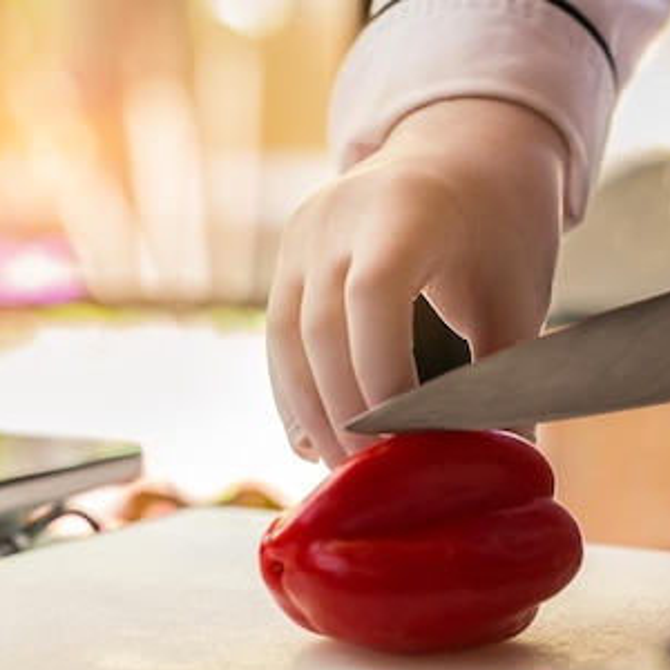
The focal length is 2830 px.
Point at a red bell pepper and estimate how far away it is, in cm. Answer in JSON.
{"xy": [425, 543], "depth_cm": 96.0}
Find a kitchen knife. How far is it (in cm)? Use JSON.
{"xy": [628, 356], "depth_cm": 100.5}
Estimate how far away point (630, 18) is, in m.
1.176
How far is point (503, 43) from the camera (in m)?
1.113
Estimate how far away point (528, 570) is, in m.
0.961
